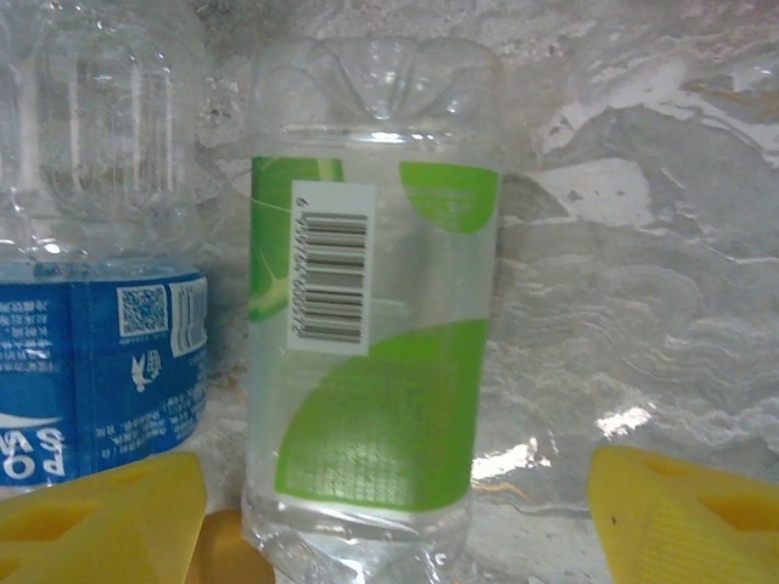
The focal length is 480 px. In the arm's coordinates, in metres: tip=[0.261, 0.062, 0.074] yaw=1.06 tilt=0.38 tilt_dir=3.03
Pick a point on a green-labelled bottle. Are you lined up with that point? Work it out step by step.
Green-labelled bottle: pixel (370, 366)
Going straight down, the gripper lands at: (399, 463)
Error right in the picture ≈ -0.005 m
Error up in the picture ≈ 0.021 m
Picture right, in the arm's axes = (cos(yaw), sin(yaw)) = (cos(1.06), sin(1.06)) = (0.489, 0.872)
Picture up, in the arm's axes = (-sin(yaw), cos(yaw)) = (-0.872, 0.489)
Move = error right × picture right + error up × picture up = -0.005 × (0.489, 0.872) + 0.021 × (-0.872, 0.489) = (-0.021, 0.006) m
Target = tip + move = (0.261, 0.062) + (-0.021, 0.006) = (0.240, 0.068) m
Distance to move = √((-0.021)² + 0.006²) = 0.022 m
Lined up (within 0.02 m)? 0.022 ≥ 0.02, so no
